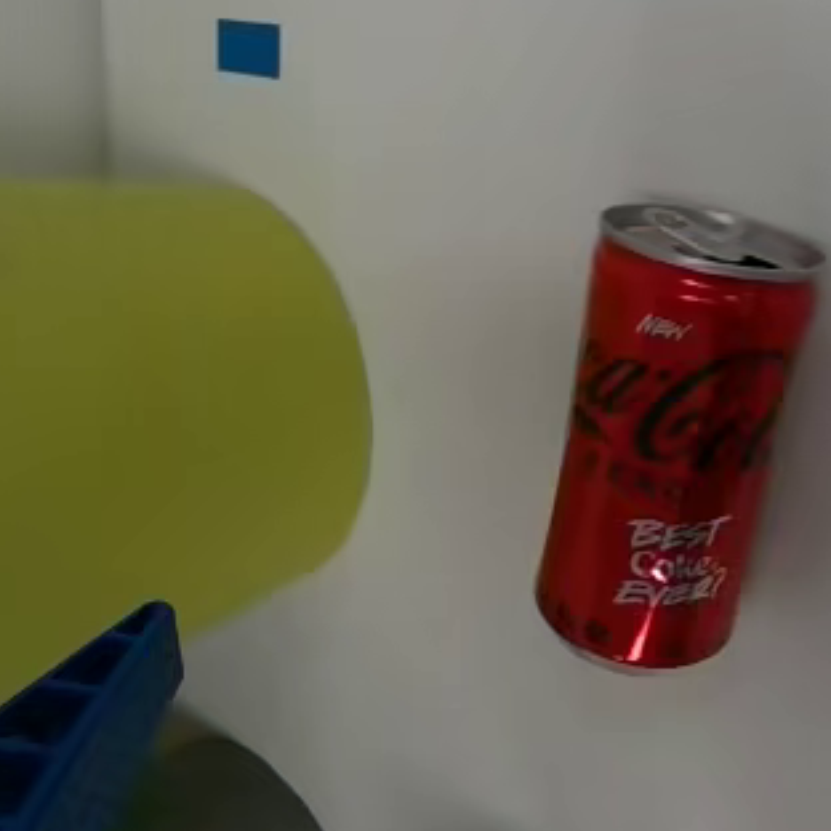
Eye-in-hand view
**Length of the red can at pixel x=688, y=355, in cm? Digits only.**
11.1

